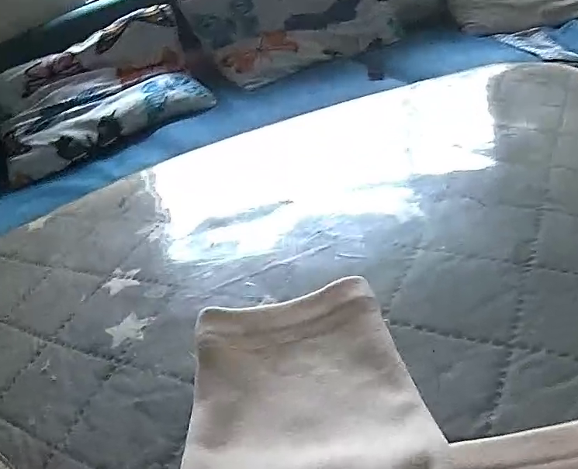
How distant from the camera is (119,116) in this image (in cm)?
146.0

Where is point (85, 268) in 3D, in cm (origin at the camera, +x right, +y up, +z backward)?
(-12.3, -1.5, -33.7)

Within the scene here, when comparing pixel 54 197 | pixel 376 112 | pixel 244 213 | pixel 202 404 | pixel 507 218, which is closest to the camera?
pixel 202 404

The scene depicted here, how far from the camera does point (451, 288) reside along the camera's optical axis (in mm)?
248

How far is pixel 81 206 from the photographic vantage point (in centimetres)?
41.5

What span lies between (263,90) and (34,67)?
691 mm

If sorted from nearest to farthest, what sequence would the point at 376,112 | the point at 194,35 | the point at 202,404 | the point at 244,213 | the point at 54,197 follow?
the point at 202,404
the point at 244,213
the point at 376,112
the point at 54,197
the point at 194,35

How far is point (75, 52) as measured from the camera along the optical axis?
1577mm

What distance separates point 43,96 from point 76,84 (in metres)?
0.101

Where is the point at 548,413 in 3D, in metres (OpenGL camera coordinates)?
(0.091, -0.061, -0.181)

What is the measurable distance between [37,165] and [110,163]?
0.229m

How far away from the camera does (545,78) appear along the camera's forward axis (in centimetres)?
45.1

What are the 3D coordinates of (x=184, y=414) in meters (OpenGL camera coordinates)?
(-0.043, -0.069, -0.221)

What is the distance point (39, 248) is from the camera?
37.9 centimetres

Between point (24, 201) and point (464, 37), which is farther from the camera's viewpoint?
point (464, 37)

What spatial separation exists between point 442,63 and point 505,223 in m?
1.351

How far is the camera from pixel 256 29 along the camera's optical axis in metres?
1.686

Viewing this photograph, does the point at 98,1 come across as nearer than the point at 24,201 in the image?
No

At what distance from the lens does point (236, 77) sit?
1.661 metres

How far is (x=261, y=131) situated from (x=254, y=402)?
0.915ft

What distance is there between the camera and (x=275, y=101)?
1472 mm

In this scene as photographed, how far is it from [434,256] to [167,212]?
179mm

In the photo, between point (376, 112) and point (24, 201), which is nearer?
point (376, 112)
